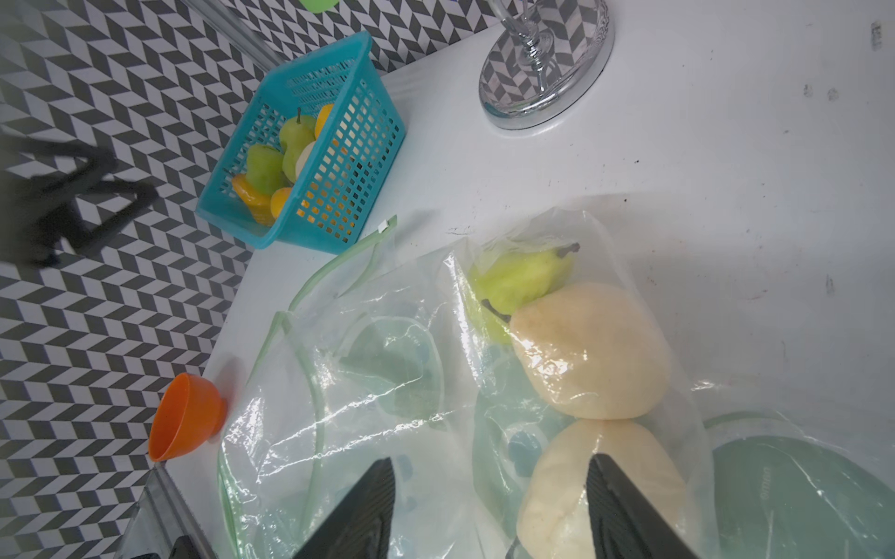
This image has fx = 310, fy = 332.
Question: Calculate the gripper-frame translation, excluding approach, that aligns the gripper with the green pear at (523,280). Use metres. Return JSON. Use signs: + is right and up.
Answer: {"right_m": 0.030, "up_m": 0.008}

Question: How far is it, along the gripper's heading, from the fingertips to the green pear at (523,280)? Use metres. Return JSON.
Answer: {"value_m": 0.108}

